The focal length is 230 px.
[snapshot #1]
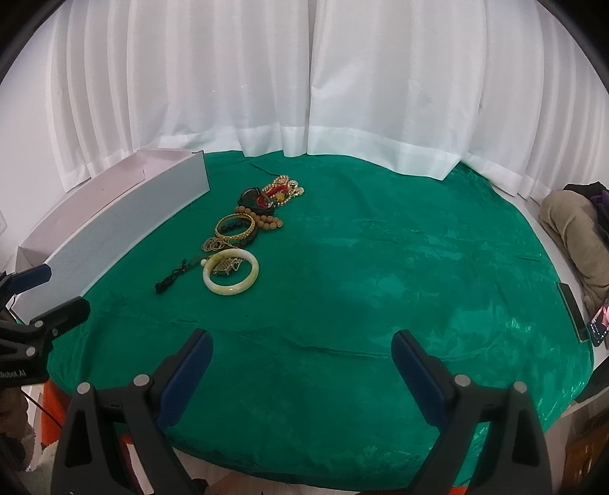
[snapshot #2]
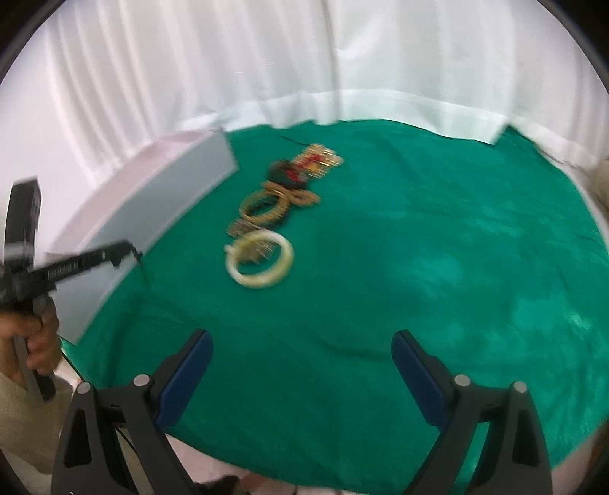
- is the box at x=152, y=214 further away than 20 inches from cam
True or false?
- False
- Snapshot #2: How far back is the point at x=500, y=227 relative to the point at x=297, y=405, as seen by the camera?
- 2.7 inches
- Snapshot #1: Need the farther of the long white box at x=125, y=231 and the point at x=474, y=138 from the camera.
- The point at x=474, y=138
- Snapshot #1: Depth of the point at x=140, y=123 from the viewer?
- 20.6 inches
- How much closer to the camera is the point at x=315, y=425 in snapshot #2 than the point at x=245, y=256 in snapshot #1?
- 6.4 inches
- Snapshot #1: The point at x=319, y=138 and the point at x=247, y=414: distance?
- 25.0 inches
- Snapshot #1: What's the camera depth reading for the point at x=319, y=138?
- 22.8 inches
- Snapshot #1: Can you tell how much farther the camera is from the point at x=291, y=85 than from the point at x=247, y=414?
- 11.7 inches
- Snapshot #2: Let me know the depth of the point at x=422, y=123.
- 17.1 inches
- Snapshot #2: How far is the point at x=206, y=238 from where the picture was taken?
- 12.4 inches
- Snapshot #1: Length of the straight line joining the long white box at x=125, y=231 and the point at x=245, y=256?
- 9.1 inches
